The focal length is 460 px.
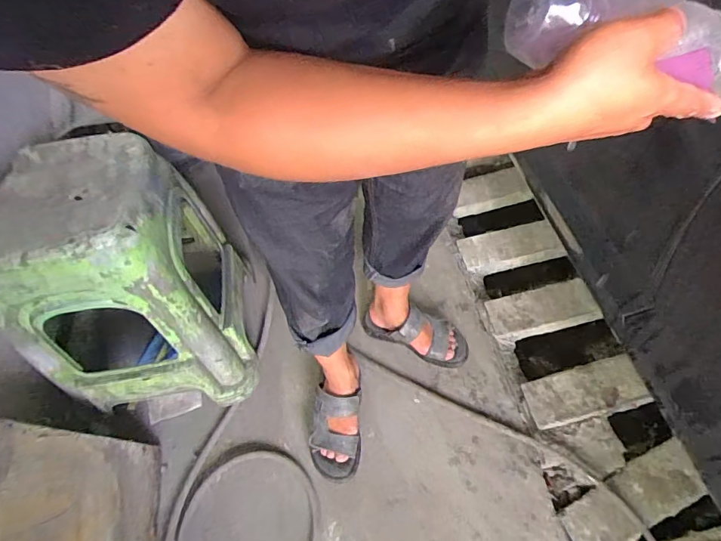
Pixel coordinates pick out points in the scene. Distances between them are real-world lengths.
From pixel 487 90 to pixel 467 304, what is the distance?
3.032 feet

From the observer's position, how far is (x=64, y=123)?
1172mm

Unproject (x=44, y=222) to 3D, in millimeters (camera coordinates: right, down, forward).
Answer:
(-476, -72, 709)

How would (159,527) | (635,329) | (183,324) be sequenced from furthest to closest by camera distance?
(159,527) > (183,324) > (635,329)

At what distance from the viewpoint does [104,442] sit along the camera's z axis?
90.3 cm

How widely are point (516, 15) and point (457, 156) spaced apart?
0.122 m

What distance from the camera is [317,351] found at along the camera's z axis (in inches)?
33.10

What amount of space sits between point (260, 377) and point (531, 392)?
631 millimetres

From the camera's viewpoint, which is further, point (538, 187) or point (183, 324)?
point (538, 187)

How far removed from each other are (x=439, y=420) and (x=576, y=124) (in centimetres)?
83.5

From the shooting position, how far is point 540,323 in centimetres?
111.8

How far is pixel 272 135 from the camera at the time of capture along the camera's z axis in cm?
28.4

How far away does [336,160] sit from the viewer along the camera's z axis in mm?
291

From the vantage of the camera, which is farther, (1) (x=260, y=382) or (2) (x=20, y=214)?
(1) (x=260, y=382)

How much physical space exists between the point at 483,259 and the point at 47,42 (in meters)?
1.134

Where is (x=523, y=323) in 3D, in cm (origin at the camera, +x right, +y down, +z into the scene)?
(40.7, 13.0, 111.8)

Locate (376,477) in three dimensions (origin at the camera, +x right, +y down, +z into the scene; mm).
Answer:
(35, 429, 949)

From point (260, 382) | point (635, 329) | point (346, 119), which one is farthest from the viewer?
point (260, 382)

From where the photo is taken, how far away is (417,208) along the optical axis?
2.365 feet

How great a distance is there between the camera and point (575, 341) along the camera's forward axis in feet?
4.270

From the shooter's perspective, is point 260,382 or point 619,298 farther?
point 260,382

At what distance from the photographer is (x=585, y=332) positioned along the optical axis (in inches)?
51.55

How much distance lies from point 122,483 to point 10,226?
0.523 m
